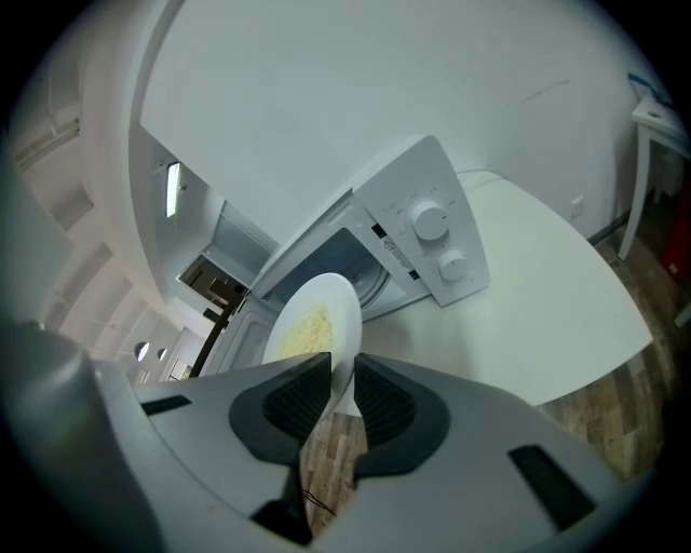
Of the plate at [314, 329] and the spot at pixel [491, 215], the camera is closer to the plate at [314, 329].
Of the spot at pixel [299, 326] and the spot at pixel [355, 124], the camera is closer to the spot at pixel [299, 326].
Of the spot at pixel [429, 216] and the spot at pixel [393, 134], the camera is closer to the spot at pixel [429, 216].
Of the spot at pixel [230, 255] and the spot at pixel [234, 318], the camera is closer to the spot at pixel [234, 318].
